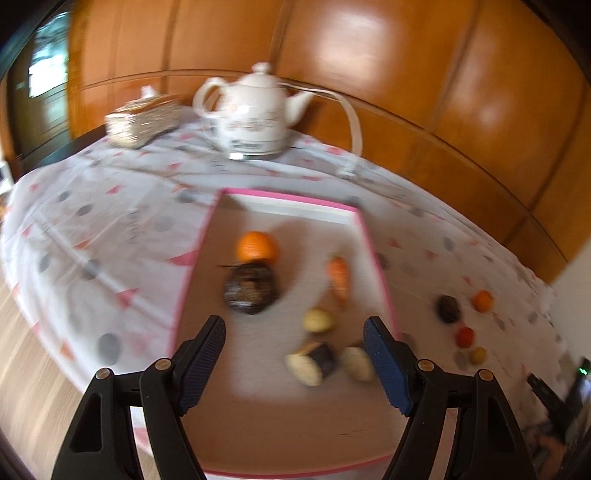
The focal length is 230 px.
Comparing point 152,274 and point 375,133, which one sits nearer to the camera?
point 152,274

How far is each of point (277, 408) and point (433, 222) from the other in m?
0.406

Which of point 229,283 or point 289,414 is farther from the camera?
point 229,283

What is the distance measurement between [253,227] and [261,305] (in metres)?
0.116

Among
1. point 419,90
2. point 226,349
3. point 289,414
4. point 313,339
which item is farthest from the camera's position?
point 419,90

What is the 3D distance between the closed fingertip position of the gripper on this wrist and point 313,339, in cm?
7.5

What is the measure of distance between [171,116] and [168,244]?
0.414 m

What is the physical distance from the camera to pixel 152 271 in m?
0.200

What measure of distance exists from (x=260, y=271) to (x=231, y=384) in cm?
9.7

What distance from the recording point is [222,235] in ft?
0.823

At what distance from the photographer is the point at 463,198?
1.427 ft

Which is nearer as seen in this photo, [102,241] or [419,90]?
[102,241]

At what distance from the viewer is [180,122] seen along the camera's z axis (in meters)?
0.478

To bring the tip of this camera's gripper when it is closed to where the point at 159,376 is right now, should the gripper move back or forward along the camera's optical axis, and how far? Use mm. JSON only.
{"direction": "back", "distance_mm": 69}

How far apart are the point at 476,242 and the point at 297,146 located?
0.448 meters

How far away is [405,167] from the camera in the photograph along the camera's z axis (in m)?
0.453

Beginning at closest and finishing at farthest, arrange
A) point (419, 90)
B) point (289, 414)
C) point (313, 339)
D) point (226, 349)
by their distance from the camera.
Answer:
point (289, 414), point (226, 349), point (313, 339), point (419, 90)

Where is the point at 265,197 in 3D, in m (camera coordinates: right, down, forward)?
(-0.036, -0.076, 0.284)

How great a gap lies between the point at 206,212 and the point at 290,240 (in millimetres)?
117

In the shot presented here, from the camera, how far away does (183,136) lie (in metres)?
0.432

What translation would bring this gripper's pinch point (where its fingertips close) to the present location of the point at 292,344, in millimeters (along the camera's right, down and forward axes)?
(-1, 40, 55)

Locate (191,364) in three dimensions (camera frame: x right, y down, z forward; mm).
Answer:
(-38, 40, 71)

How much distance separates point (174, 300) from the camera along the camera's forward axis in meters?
0.187

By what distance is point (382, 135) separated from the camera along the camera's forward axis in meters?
0.425

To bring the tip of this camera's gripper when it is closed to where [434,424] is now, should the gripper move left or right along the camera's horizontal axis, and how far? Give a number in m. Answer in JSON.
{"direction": "right", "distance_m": 0.040}

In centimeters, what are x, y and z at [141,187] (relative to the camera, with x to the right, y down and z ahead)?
(-23.5, -10.7, 28.1)

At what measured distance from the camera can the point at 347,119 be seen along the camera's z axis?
16.79 inches
